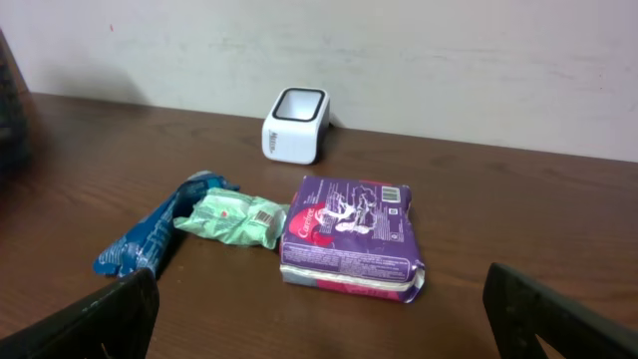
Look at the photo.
**Question:** Quick check: width of the purple package? Measure in metres.
**Answer:** 0.114 metres.

